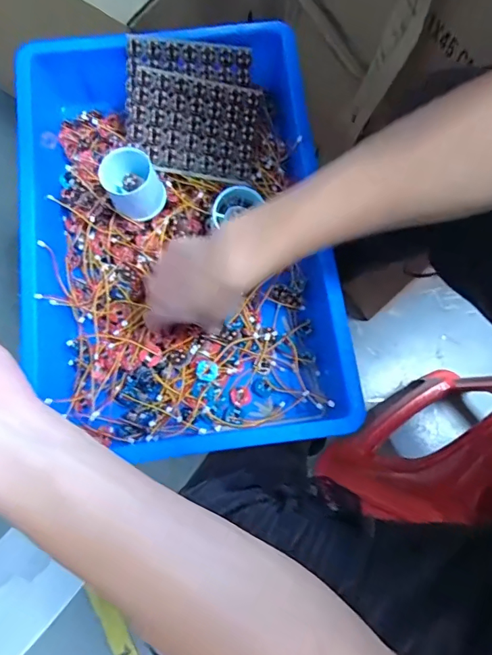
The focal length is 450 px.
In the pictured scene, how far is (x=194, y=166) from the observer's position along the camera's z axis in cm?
47.1

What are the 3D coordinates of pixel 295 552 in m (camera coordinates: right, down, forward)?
(0.032, 0.144, 0.288)

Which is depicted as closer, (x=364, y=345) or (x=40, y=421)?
(x=40, y=421)

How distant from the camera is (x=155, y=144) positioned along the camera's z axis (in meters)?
0.465

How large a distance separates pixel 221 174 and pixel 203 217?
5.0 centimetres

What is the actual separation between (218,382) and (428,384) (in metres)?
0.532

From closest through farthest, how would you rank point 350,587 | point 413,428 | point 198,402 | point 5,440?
point 5,440, point 350,587, point 198,402, point 413,428

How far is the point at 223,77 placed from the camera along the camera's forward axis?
477 mm

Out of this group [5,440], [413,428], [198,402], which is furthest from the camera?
[413,428]

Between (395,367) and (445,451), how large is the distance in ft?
1.249

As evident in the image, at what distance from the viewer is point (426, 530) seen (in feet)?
1.179

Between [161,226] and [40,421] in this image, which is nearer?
[40,421]

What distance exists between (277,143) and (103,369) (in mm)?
317

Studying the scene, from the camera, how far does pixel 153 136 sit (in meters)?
0.464

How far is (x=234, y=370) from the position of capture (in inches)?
18.14

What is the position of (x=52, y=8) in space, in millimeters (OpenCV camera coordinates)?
(-261, -430, 604)

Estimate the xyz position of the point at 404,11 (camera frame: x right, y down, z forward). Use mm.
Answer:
(160, -319, 452)

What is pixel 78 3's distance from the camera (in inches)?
23.33

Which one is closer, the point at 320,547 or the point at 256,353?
the point at 320,547

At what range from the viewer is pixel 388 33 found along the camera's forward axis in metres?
0.495

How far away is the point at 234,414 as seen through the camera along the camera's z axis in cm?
45.0

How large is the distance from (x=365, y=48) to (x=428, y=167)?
37.5cm

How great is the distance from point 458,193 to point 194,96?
31.4 centimetres
